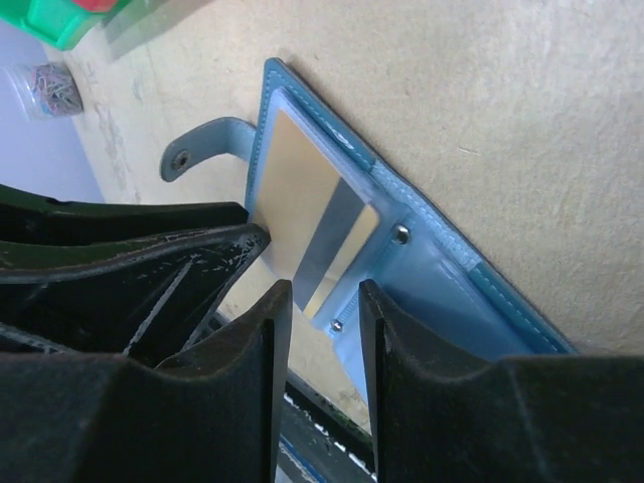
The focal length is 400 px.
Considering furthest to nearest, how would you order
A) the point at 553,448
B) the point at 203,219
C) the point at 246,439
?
1. the point at 203,219
2. the point at 246,439
3. the point at 553,448

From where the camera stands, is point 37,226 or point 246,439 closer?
point 246,439

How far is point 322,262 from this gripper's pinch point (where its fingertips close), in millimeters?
13

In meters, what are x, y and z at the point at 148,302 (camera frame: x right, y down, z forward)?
(-0.073, 0.022, 0.158)

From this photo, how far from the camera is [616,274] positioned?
86mm

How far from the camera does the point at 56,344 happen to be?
0.441 ft

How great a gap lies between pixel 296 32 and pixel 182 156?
7.1 cm

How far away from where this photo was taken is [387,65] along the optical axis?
0.111 m

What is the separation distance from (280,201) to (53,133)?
553 mm

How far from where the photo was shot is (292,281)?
0.608 feet

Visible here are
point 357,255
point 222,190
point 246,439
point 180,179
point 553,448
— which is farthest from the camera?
point 180,179

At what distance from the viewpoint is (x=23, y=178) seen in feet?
1.783

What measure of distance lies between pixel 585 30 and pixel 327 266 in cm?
10.8

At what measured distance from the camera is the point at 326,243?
150 millimetres

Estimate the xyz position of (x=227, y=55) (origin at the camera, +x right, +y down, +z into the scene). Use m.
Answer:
(-0.045, -0.085, 0.174)

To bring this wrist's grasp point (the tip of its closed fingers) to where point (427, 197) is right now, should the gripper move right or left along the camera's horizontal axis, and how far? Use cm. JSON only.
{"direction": "right", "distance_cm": 3.1}

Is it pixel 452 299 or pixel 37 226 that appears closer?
pixel 452 299

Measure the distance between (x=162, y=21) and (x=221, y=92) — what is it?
64 millimetres

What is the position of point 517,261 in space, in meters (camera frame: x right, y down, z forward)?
(0.050, 0.004, 0.104)

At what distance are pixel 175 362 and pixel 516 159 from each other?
8.7 centimetres

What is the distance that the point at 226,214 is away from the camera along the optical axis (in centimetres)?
19.2

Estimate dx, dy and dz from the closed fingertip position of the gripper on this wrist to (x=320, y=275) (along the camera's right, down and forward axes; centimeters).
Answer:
(-0.2, -0.4, 1.4)

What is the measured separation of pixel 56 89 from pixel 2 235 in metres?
0.369

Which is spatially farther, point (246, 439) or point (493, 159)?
point (493, 159)

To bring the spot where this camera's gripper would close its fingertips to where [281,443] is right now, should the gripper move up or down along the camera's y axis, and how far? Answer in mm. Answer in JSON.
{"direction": "down", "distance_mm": 34}

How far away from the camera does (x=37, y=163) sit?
1.800 feet

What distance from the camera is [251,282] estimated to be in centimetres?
25.7
